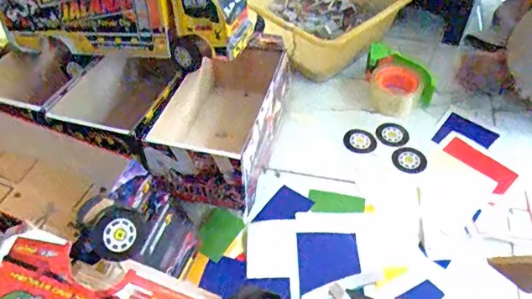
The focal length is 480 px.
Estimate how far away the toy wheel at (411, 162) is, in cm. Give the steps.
Opposite edges: (391, 160), (427, 160)
Actual size ≈ 6.0 cm
Size in the image = 427 - 391 = 36 px
Distance = focal length × actual size / size in the image = 480 × 6.0 / 36 = 80.0 cm
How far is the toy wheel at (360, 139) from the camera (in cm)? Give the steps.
Opposite edges: (342, 141), (376, 141)
Actual size ≈ 6.0 cm
Size in the image = 376 - 342 = 34 px
Distance = focal length × actual size / size in the image = 480 × 6.0 / 34 = 84.7 cm
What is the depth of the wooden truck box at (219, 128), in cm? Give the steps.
Opposite edges: (258, 32), (209, 203)
Actual size ≈ 26.0 cm
Size in the image = √((258 - 209)² + (203 - 32)²) = 178 px
Distance = focal length × actual size / size in the image = 480 × 26.0 / 178 = 70.1 cm
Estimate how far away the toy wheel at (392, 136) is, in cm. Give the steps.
Opposite edges: (375, 134), (408, 134)
Actual size ≈ 5.9 cm
Size in the image = 408 - 375 = 33 px
Distance = focal length × actual size / size in the image = 480 × 5.9 / 33 = 85.8 cm
